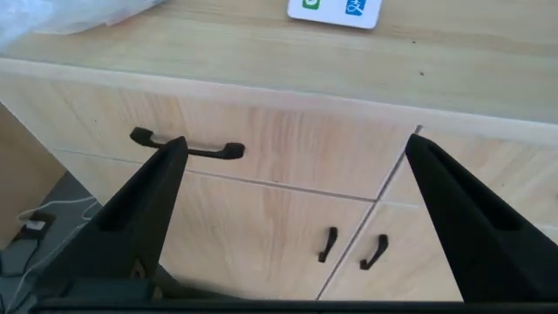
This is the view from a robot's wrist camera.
Q1. Could you estimate how far the point at (x=18, y=100) is from the camera? Write numbers in words.
A1. three hundred twenty-one millimetres

Q2. Could you estimate how far the point at (x=296, y=120) is from the camera? Write numbers in words.
A2. two hundred ninety-three millimetres

Q3. Could you estimate how far the point at (x=388, y=183) is from the camera? Write numbers in words.
A3. three hundred seventy millimetres

Q4. Could you estimate how far the point at (x=503, y=187) is from the camera? Write numbers in words.
A4. three hundred fifty-two millimetres

Q5. Could you estimate how far the point at (x=19, y=63) is from the camera? Write numbers in words.
A5. two hundred eighty-seven millimetres

Q6. Could you estimate how far the point at (x=520, y=252) is from the camera? Write numbers in words.
A6. sixty-nine millimetres

